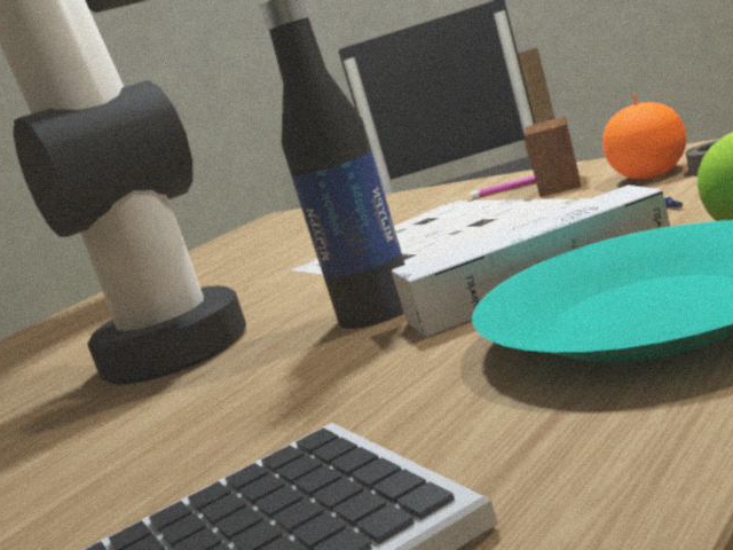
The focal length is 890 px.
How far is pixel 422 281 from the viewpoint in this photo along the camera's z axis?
1.848 feet

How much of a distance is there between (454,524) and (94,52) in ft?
1.571

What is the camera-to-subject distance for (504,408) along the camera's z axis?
1.430 ft

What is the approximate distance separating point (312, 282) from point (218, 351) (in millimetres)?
159

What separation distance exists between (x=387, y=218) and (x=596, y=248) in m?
0.144

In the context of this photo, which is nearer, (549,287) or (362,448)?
(362,448)

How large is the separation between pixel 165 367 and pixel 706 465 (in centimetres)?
42.0

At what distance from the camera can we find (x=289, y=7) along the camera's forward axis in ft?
1.939

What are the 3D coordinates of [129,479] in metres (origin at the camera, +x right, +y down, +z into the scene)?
(-0.130, 0.113, 0.488)

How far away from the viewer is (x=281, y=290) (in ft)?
2.674

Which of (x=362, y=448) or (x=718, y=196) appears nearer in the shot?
(x=362, y=448)

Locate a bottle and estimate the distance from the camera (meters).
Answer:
[335, 175], 0.603 meters

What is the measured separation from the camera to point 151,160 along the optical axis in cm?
65.3

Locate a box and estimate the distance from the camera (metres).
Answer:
(510, 252), 0.575 metres

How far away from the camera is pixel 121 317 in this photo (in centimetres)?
67.8

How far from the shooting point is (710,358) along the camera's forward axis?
16.68 inches

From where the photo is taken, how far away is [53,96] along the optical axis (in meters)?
0.640

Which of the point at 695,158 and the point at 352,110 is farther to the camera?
the point at 695,158

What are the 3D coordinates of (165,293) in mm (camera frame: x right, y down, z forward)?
(-152, 14, 672)

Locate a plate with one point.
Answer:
[654, 290]

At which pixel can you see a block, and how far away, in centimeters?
(552, 157), 85.6 centimeters
